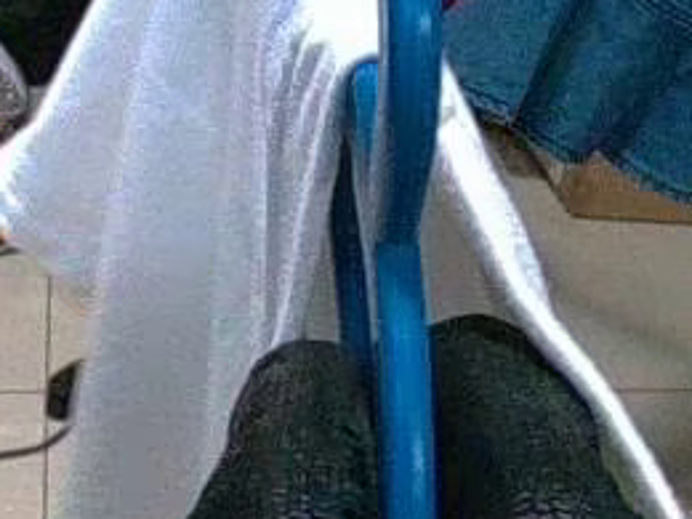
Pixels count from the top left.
depth at pixel <389, 176>: 8 cm
depth at pixel <493, 62>: 68 cm
depth at pixel <477, 477>: 7 cm
depth at pixel <33, 355>: 108 cm
